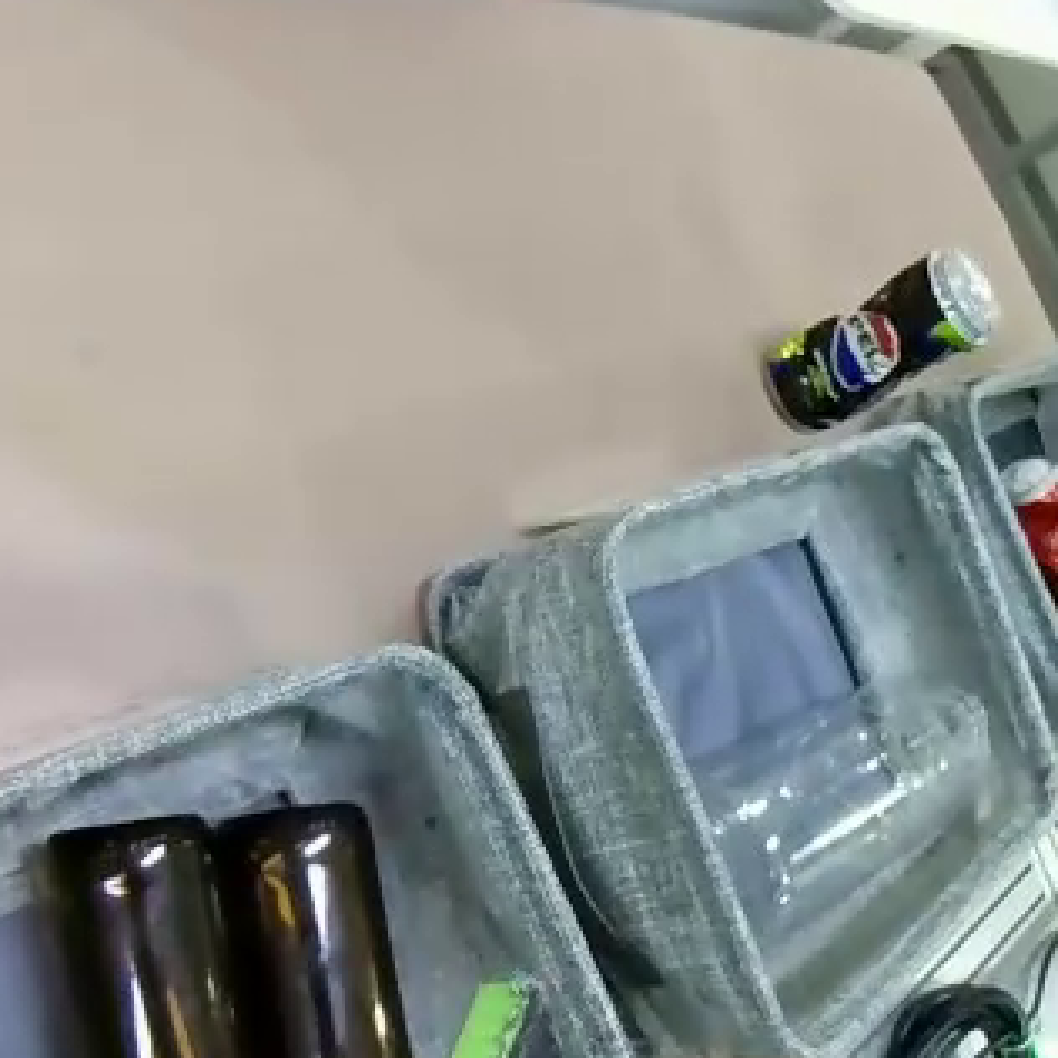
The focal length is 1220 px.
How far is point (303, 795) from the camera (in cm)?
41.6
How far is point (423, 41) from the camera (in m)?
0.57
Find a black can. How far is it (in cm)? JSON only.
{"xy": [932, 309], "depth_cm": 61.2}
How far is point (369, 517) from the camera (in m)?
0.48
